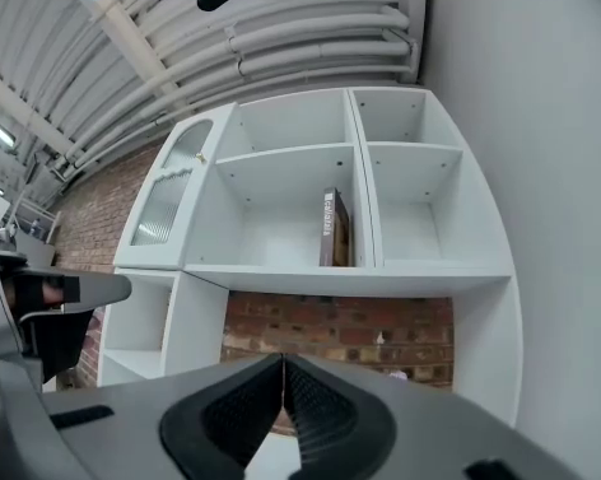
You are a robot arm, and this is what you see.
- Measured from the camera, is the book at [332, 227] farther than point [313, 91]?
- no
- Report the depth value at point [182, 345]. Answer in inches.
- 13.7 in
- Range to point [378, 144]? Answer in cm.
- 43.7 cm
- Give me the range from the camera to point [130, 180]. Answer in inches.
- 47.5 in
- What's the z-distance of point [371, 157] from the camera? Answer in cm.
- 47.1 cm
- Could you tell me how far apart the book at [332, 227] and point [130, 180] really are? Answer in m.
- 1.697 m
